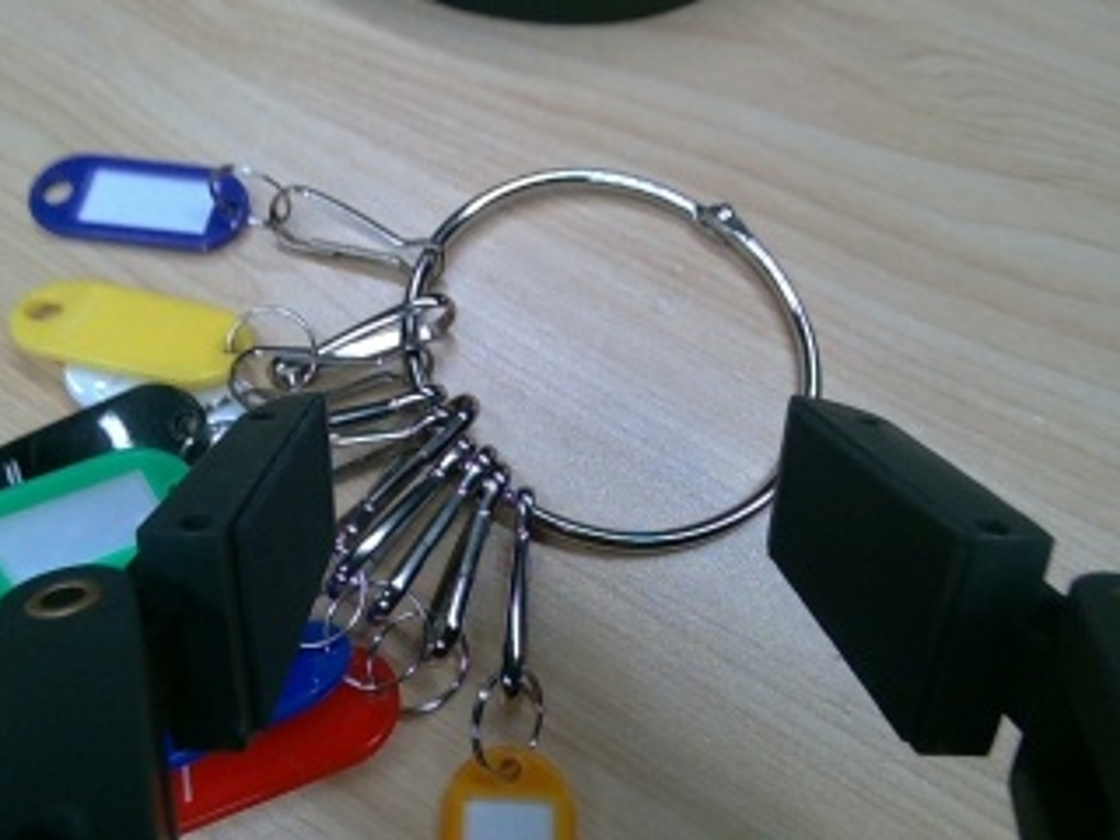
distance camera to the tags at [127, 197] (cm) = 16.2
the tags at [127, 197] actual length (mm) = 47
